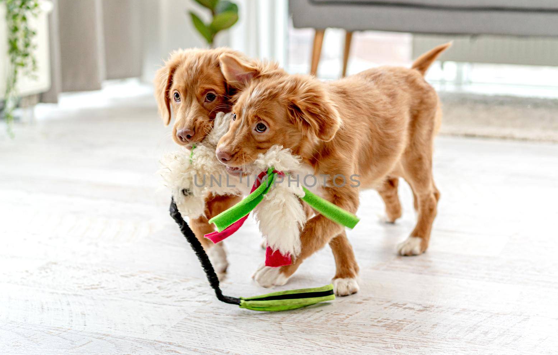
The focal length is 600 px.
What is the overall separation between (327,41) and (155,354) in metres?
4.90

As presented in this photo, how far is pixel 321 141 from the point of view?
3.76ft

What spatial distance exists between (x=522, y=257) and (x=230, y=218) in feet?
2.67

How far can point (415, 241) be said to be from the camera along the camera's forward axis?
4.99 feet

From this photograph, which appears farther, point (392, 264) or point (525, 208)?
point (525, 208)

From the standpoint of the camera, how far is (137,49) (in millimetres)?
4571

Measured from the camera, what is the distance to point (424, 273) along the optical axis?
140 centimetres

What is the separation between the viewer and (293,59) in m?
5.49

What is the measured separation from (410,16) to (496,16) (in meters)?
0.47

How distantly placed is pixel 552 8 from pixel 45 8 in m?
2.71

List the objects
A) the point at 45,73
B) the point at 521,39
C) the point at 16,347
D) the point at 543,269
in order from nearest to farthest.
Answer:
the point at 16,347 < the point at 543,269 < the point at 45,73 < the point at 521,39

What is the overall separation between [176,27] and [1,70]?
212cm

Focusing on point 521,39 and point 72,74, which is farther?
point 521,39

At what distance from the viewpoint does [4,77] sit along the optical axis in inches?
117

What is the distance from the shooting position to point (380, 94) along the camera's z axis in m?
1.36

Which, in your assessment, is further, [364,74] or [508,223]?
[508,223]

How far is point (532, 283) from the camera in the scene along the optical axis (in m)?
1.35

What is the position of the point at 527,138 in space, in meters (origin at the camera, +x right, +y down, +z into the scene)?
(1.22, -0.19, 2.94)

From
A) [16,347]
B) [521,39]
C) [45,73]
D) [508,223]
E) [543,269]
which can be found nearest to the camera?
[16,347]

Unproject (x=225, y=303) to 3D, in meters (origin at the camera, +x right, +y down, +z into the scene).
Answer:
(-0.11, 0.26, 1.22)

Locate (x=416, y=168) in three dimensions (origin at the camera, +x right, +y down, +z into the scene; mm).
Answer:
(340, -22, 1484)

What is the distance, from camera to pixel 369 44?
19.5 feet

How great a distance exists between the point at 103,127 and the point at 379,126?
226 cm
